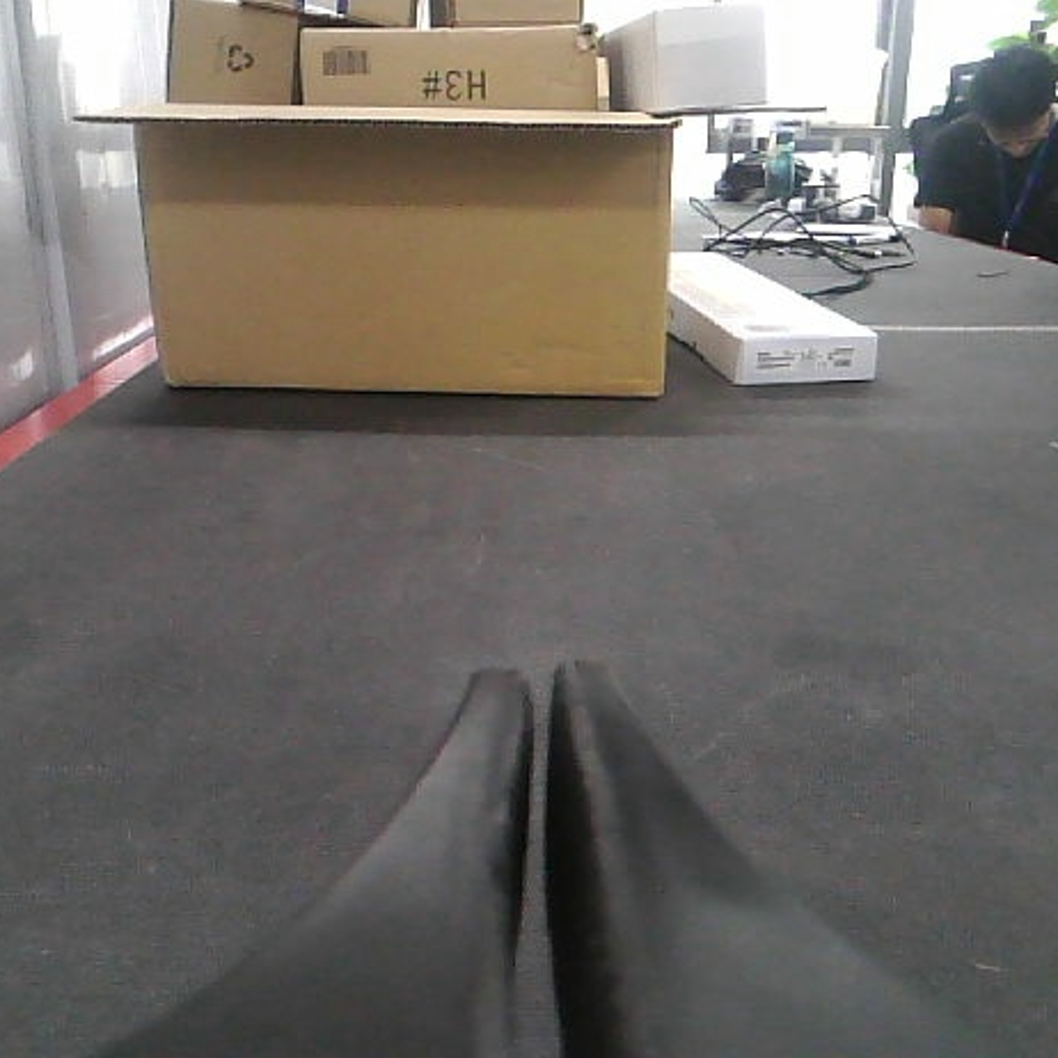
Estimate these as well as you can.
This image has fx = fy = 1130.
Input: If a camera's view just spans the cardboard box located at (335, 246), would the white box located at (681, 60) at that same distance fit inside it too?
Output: yes
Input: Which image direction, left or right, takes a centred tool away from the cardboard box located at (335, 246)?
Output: right
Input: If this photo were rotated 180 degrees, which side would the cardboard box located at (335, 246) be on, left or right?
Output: right
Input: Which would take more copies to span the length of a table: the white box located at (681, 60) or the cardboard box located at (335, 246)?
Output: the white box
